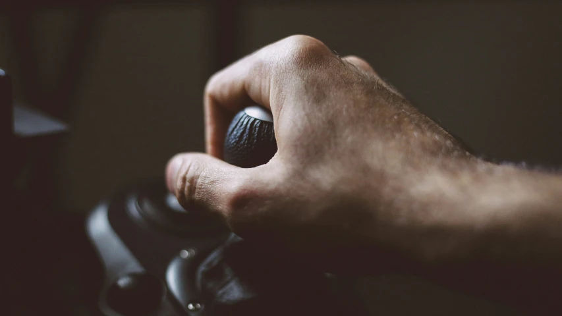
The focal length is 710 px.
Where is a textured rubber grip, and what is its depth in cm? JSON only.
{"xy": [250, 138], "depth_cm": 44.0}
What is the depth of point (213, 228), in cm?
52.1
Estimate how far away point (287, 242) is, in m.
0.413
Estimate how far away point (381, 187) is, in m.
0.396
